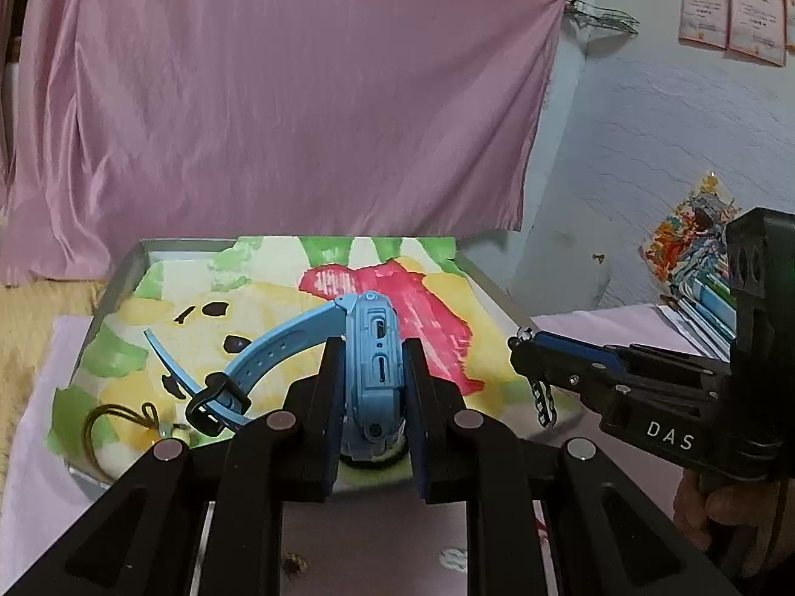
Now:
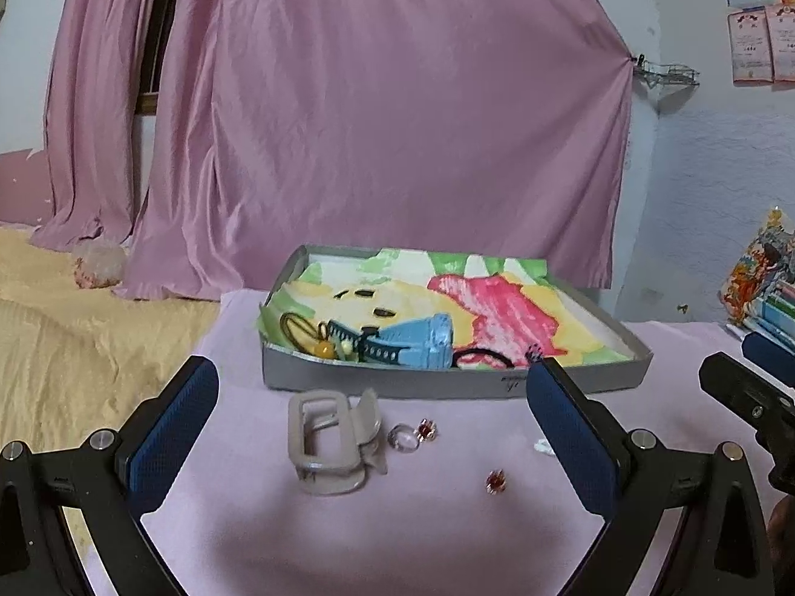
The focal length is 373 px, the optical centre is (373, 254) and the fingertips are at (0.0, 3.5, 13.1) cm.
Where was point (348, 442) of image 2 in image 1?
out of view
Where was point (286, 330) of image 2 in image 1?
[88, 443]
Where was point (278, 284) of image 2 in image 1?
[98, 319]
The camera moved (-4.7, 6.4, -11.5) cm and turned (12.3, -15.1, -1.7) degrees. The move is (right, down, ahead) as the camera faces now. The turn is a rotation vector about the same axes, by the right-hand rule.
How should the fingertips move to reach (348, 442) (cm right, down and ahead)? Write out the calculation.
Same point in image 1: out of view, so can't triangulate
Depth ≈ 17.6 cm
Right of the camera ≈ -1.3 cm
Down from the camera ≈ 9.7 cm
From the fingertips = (right, down, depth) - fingertips = (-1.3, 9.7, 17.6) - (0.0, 3.5, 13.1) = (-1.3, 6.2, 4.5) cm
Between the fingers? no
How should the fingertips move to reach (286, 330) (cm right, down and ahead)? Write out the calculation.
Same point in image 1: (88, 443)
Lens distortion: too large to triangulate
Depth ≈ 24.9 cm
Right of the camera ≈ -6.0 cm
Down from the camera ≈ 5.2 cm
From the fingertips = (right, down, depth) - fingertips = (-6.0, 5.2, 24.9) - (0.0, 3.5, 13.1) = (-6.0, 1.7, 11.8) cm
Between the fingers? no
